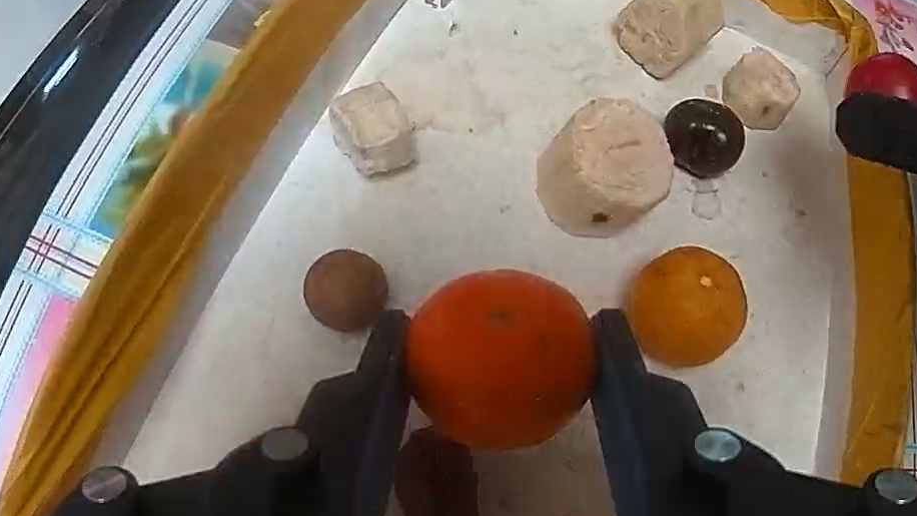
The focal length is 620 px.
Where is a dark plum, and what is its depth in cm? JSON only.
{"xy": [704, 137], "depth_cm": 19.2}
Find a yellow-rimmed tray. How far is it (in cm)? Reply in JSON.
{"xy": [267, 38], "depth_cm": 14.6}
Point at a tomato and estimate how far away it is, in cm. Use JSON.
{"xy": [888, 80], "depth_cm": 14.8}
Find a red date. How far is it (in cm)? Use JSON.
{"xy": [437, 484], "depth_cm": 12.4}
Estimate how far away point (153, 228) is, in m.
0.120
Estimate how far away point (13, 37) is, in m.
1.102
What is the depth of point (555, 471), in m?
0.142
